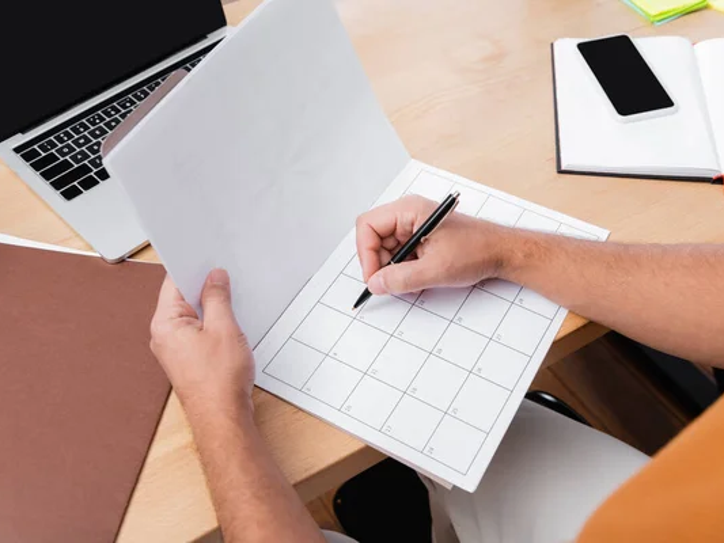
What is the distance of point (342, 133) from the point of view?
0.79 meters

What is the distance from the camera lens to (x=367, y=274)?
2.35ft

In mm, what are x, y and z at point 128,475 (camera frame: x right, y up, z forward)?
(-216, -189, 602)

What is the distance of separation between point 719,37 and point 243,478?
3.14ft

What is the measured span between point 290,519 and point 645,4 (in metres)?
0.95

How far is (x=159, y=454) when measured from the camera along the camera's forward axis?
62cm

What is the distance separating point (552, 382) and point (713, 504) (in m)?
1.07

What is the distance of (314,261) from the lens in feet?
2.44

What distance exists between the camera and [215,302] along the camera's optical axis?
0.63 m

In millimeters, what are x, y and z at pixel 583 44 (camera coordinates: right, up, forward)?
(330, 339, 982)

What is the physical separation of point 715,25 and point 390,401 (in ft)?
2.75

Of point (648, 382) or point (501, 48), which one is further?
point (648, 382)

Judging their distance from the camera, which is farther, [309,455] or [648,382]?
[648,382]

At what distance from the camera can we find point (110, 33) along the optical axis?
88 cm

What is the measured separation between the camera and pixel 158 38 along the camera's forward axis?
36.8 inches

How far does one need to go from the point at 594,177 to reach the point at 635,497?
492 mm

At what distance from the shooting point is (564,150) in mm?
862

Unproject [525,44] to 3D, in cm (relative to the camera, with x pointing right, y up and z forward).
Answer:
(25, 35, 102)

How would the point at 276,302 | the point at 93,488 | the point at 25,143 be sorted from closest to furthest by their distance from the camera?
the point at 93,488 → the point at 276,302 → the point at 25,143

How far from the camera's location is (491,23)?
106cm

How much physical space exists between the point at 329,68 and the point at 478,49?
346 mm

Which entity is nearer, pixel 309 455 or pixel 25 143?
pixel 309 455

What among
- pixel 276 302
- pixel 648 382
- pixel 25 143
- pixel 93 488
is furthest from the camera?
pixel 648 382
